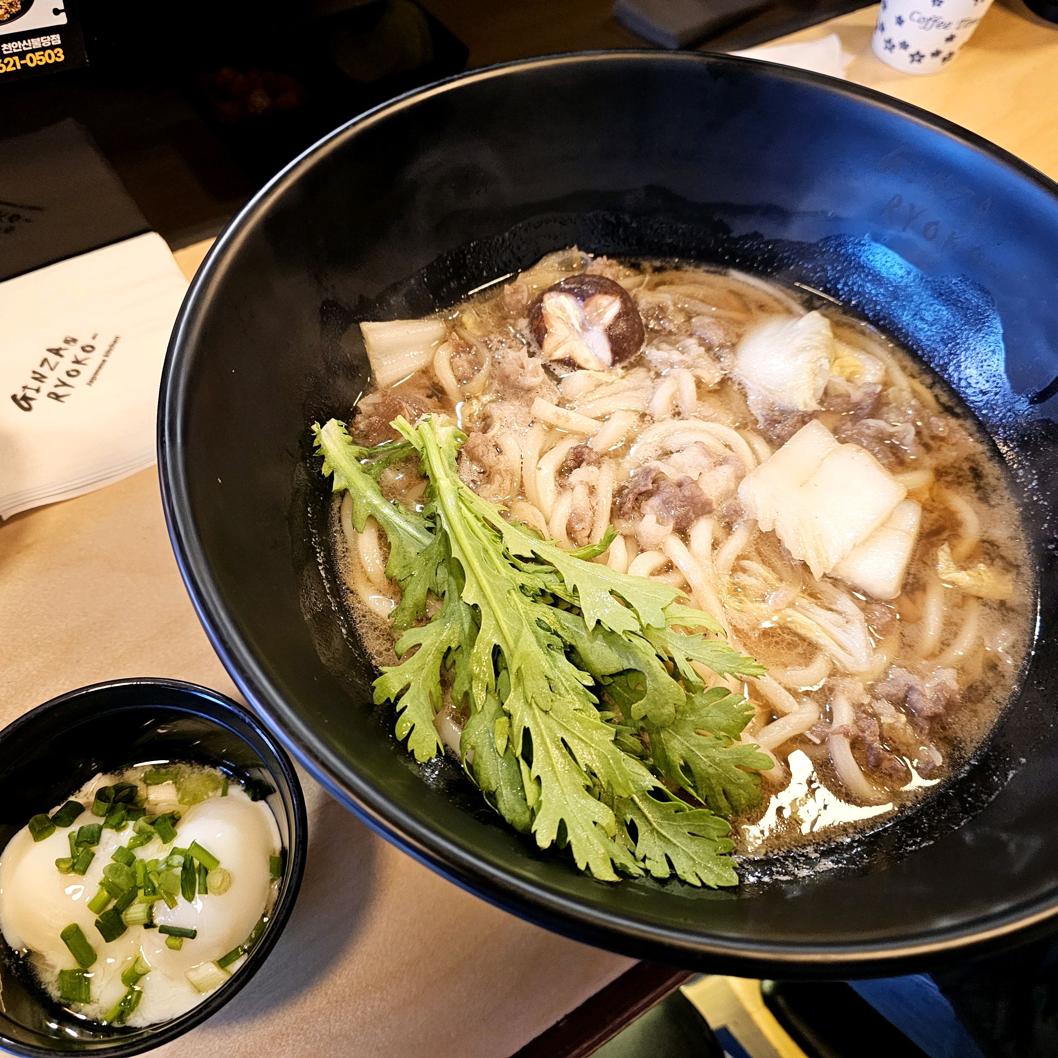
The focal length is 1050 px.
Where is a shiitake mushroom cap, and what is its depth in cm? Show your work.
Position in the image: (618, 326)
Endpoints: (537, 294), (645, 331)
Span in pixels = sqrt((645 - 537)^2 + (331 - 294)^2) = 114 px
True span ≈ 3.5 cm
Depth = focal length * true span / span in pixels = 1050 * 3.5 / 114 = 32.2 cm
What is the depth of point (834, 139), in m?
0.313
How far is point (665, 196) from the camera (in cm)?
33.4
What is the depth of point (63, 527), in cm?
31.0
